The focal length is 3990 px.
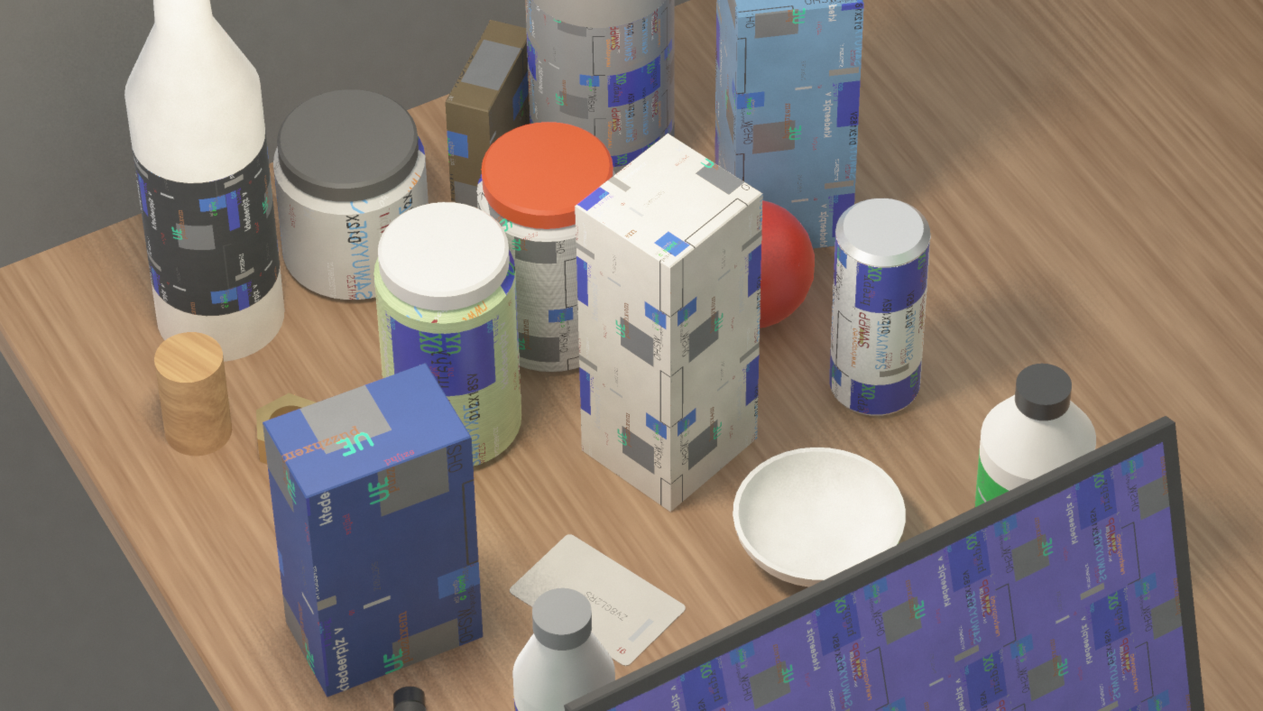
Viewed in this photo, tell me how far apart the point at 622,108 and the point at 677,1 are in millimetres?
411

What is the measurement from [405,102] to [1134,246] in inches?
21.57

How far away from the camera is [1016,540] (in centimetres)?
200.1

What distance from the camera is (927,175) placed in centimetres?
244.8

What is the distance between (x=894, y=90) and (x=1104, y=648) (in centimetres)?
54.3

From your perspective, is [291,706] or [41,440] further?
[41,440]

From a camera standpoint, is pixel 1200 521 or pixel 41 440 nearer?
pixel 1200 521

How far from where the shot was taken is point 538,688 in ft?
6.650

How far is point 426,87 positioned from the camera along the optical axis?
269.2cm

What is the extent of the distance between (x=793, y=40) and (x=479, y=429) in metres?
0.285

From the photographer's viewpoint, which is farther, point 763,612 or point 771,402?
point 771,402

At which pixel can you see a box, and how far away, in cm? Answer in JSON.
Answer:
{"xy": [791, 104], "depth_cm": 231.3}

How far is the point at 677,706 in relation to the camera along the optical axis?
6.342 ft

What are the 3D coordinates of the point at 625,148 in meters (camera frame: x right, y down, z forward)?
(-0.004, -0.124, 2.390)

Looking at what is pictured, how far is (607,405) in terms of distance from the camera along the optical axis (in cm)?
225.0

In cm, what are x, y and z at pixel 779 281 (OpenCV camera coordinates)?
(8.6, -4.3, 231.7)

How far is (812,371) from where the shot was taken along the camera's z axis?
2.341 meters

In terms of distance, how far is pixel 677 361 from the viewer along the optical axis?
218.1 centimetres
